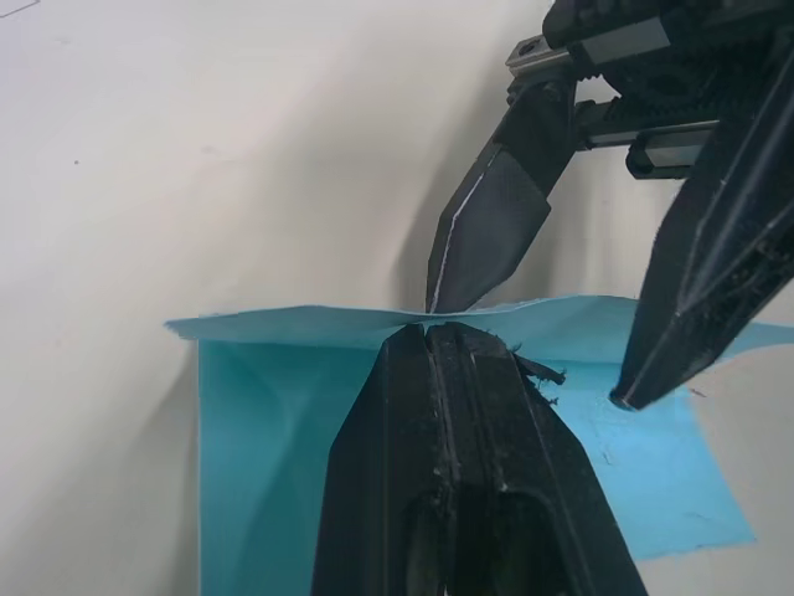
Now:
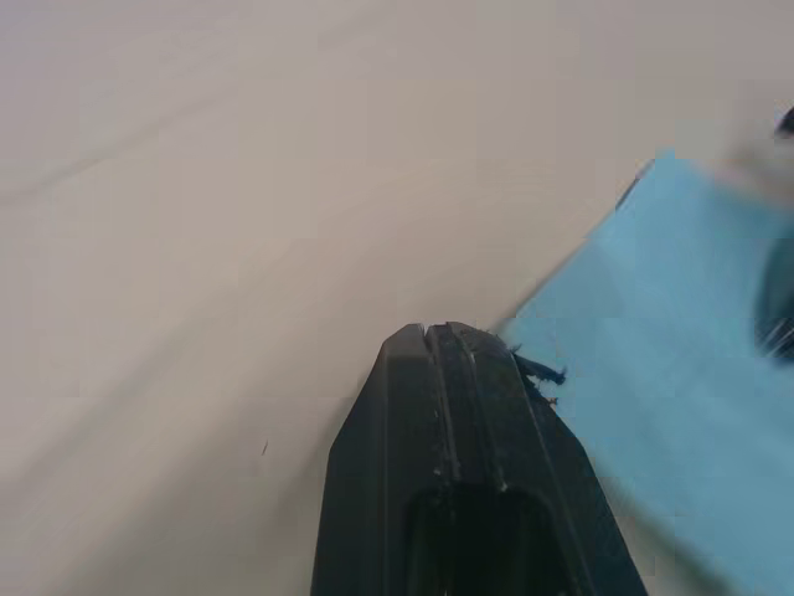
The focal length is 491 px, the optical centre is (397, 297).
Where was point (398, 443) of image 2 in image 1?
on the gripper
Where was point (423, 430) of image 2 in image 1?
on the gripper
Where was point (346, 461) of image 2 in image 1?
on the gripper
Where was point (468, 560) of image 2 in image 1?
on the gripper
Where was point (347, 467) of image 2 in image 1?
on the gripper
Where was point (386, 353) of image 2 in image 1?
on the gripper
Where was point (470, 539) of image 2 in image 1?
on the gripper
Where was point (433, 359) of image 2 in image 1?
on the gripper
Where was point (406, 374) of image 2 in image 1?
on the gripper
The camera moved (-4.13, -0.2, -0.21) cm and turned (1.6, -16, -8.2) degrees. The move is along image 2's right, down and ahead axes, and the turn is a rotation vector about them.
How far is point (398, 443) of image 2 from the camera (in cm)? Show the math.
In image 1: it moves with the camera, so can't triangulate
Depth ≈ 5.9 cm
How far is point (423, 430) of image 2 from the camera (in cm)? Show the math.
In image 1: it moves with the camera, so can't triangulate
Depth ≈ 6.0 cm
